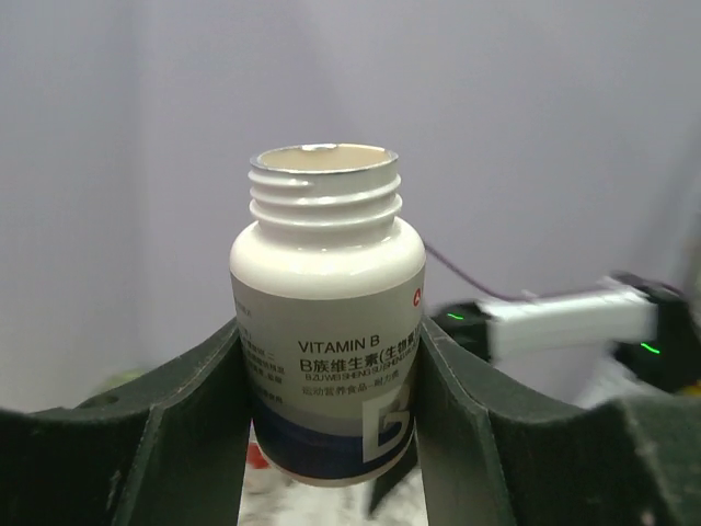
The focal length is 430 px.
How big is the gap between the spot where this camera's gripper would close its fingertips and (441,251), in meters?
0.701

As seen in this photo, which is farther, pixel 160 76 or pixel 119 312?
pixel 119 312

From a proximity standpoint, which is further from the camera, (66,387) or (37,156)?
(66,387)

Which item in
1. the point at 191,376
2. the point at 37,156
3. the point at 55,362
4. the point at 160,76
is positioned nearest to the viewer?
the point at 191,376

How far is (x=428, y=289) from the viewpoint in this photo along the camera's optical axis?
0.846m

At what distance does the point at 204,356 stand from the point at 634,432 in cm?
9.0

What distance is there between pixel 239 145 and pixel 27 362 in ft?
1.595

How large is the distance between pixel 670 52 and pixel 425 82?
0.387m

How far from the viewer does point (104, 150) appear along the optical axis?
0.701 meters

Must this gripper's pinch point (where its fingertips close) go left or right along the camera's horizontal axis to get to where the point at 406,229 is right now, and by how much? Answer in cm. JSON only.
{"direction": "right", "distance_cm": 2.0}

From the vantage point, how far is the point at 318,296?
89 mm

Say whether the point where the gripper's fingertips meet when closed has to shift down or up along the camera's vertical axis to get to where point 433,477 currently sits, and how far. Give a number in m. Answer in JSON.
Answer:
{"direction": "down", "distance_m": 0.031}

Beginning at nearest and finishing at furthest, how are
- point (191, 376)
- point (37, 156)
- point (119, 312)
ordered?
point (191, 376)
point (37, 156)
point (119, 312)

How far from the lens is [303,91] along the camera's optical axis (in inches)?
29.40

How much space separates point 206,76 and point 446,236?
52.1cm

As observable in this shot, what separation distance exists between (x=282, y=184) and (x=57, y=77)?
26.62 inches

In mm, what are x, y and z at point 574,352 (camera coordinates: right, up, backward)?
(435, -165, -838)

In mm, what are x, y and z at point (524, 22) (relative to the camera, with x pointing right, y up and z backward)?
(274, 394, -681)

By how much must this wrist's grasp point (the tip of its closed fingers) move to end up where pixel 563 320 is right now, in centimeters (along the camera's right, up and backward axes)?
(24.3, -4.0, -33.1)

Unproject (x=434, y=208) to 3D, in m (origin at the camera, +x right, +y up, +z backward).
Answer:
(0.150, 0.110, -0.798)

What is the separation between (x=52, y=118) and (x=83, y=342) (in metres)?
0.381

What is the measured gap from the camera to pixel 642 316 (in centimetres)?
47.3

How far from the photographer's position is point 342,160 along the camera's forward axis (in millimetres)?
105

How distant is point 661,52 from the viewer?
677mm

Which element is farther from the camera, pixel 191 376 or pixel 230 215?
pixel 230 215

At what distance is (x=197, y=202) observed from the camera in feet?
2.754

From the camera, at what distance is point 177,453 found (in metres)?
0.078
